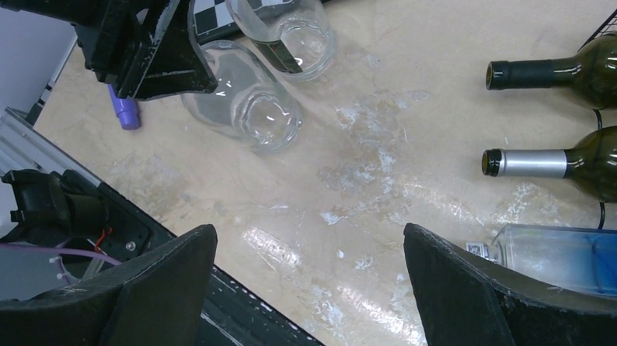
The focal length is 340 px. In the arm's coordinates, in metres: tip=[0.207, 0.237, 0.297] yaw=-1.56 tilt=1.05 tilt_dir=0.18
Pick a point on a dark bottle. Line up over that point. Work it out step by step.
Dark bottle: at (596, 164)
Spot straight below the gripper: (375, 257)
Error right in the picture ≈ 0.214 m
Error up in the picture ≈ 0.081 m
Picture right, in the arm's axes = (cos(yaw), sin(yaw)) = (cos(-1.56), sin(-1.56)) = (0.011, -1.000)
Picture up, in the arm's axes = (-sin(yaw), cos(yaw)) = (1.000, 0.011)
Move = error right × picture right + error up × picture up = 0.214 × (0.011, -1.000) + 0.081 × (1.000, 0.011) = (0.083, -0.213) m
New position = tip + move = (0.207, 0.237) + (0.083, -0.213) = (0.290, 0.024) m
Distance to move = √(0.083² + (-0.213)²) = 0.229 m
Lined up before moving (within 0.02 m)? 0.229 ≥ 0.02, so no
